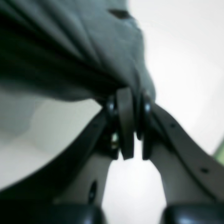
Give me the direct distance from the table at (x=199, y=61) to the spot at pixel (x=10, y=161). Estimated: 0.303 meters.
Which is closest to the camera between the spot at pixel (x=86, y=116) and the table at (x=199, y=61)? The spot at pixel (x=86, y=116) is closer.
Which sits closer to the camera, the spot at pixel (x=3, y=112) or the spot at pixel (x=218, y=85), in this frame? That's the spot at pixel (x=3, y=112).
If you measured straight from the spot at pixel (x=177, y=116) to the spot at pixel (x=2, y=91) with a ruler, what would you get? Looks like 0.238 meters.
closest to cam between the spot at pixel (x=79, y=154) and the spot at pixel (x=10, y=161)? Closer: the spot at pixel (x=79, y=154)
Which lies at a shorter distance from the camera: the spot at pixel (x=2, y=91) or the spot at pixel (x=177, y=116)? Going with the spot at pixel (x=2, y=91).
In the actual world, the spot at pixel (x=218, y=85) is how far from the spot at pixel (x=79, y=154)? My estimate is 0.318 meters.
